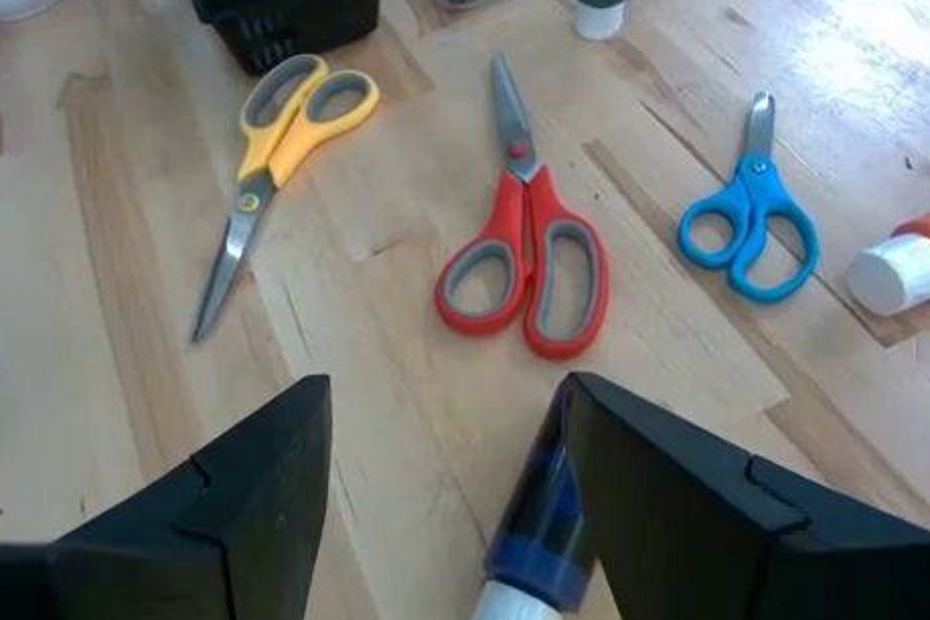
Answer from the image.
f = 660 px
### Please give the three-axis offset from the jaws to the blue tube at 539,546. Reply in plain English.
About 3.4 centimetres to the right, 9.1 centimetres down and 7.2 centimetres forward.

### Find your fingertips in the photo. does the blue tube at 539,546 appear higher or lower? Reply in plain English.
In the photo, the blue tube at 539,546 appears lower than the fingertips.

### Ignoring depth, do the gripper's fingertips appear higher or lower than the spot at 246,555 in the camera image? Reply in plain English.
The gripper's fingertips are higher in the camera image.

